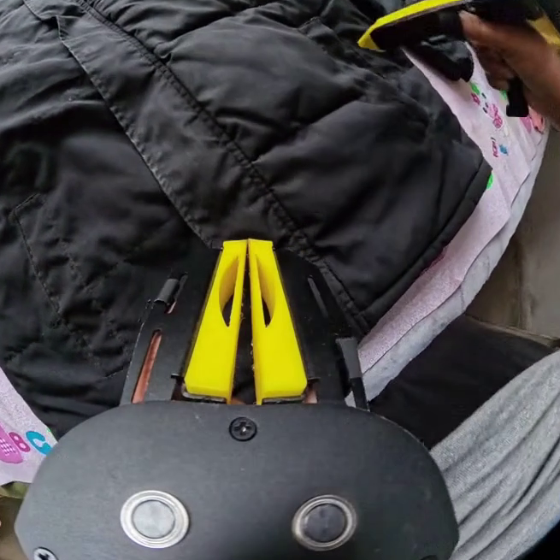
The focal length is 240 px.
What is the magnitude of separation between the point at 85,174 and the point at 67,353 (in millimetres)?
142

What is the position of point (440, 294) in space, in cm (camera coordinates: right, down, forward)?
(17.3, 2.0, 23.2)

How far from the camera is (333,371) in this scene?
7.3 cm

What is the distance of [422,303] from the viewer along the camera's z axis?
22.8cm

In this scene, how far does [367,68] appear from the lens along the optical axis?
16.2 centimetres

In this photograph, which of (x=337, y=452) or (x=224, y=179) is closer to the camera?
(x=337, y=452)

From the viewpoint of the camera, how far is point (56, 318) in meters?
0.132

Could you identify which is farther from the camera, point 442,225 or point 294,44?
point 442,225

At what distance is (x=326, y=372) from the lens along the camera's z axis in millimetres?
72

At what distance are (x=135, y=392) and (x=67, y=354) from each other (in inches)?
5.91

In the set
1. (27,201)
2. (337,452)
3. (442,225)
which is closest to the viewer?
(337,452)

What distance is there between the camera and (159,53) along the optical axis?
0.115 metres

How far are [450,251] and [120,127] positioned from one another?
33.0cm

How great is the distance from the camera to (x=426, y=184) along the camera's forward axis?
17.9cm

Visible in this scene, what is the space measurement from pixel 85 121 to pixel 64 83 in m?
0.047

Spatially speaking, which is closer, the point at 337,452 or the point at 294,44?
the point at 337,452

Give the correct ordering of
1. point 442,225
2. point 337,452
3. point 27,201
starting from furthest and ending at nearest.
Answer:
point 442,225, point 27,201, point 337,452

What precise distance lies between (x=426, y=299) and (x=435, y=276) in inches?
1.01

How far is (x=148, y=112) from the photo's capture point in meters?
0.125

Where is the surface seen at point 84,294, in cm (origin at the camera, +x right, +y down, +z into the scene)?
(-14.1, 1.5, 13.8)

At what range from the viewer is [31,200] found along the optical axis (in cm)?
11.2

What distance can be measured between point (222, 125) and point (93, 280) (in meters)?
0.145

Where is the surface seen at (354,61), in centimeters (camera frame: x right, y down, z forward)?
(7.8, -19.0, 15.7)
